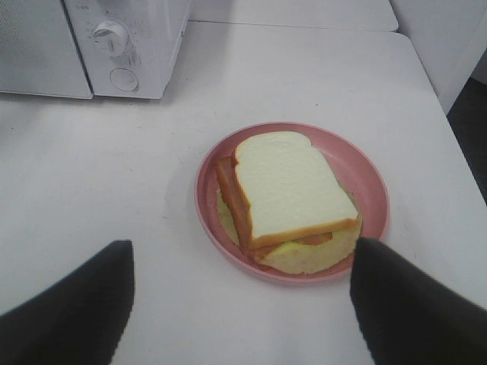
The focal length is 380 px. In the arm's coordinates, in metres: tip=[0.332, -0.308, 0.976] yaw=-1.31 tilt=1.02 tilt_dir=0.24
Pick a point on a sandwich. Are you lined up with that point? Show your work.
Sandwich: pixel (285, 190)
Spot straight below the gripper: below the image
Error right in the image ≈ 0.054 m
Error up in the image ≈ 0.165 m
Image right, in the arm's axes = (cos(yaw), sin(yaw)) = (cos(-1.31), sin(-1.31)) = (0.258, -0.966)
Image up, in the arm's axes = (-sin(yaw), cos(yaw)) = (0.966, 0.258)
Move = error right × image right + error up × image up = 0.054 × (0.258, -0.966) + 0.165 × (0.966, 0.258) = (0.173, -0.010) m
Target = tip + move = (0.332, -0.308) + (0.173, -0.010) = (0.505, -0.318) m
Distance to move = √(0.173² + (-0.010)²) = 0.173 m
Lined up (within 0.02 m)? 0.173 ≥ 0.02, so no
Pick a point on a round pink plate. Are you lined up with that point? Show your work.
Round pink plate: pixel (373, 190)
Spot straight below the gripper: below the image
Error right in the image ≈ 0.159 m
Error up in the image ≈ 0.188 m
Image right, in the arm's axes = (cos(yaw), sin(yaw)) = (cos(-1.31), sin(-1.31)) = (0.258, -0.966)
Image up, in the arm's axes = (-sin(yaw), cos(yaw)) = (0.966, 0.258)
Move = error right × image right + error up × image up = 0.159 × (0.258, -0.966) + 0.188 × (0.966, 0.258) = (0.223, -0.105) m
Target = tip + move = (0.332, -0.308) + (0.223, -0.105) = (0.555, -0.413) m
Distance to move = √(0.223² + (-0.105)²) = 0.246 m
Lined up (within 0.02 m)? 0.246 ≥ 0.02, so no
